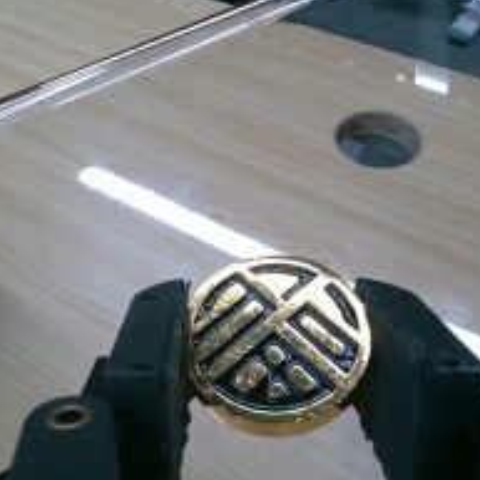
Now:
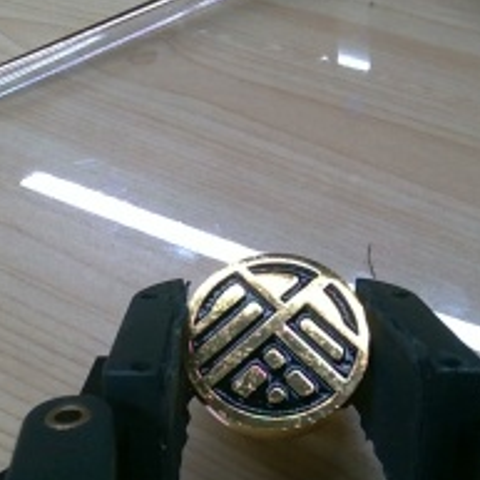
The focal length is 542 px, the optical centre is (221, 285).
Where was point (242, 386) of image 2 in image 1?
moved
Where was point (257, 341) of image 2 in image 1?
moved
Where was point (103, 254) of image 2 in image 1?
hidden
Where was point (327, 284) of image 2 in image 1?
moved
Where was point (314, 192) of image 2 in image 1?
hidden
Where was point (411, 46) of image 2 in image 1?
out of view
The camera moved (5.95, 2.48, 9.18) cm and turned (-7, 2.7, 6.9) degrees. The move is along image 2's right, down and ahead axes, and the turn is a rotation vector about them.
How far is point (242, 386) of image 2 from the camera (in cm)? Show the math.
Same point in image 1: it moved, so can't triangulate
Estimated depth ~ 9.0 cm
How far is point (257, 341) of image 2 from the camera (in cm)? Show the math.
Same point in image 1: it moved, so can't triangulate
Estimated depth ~ 9.2 cm
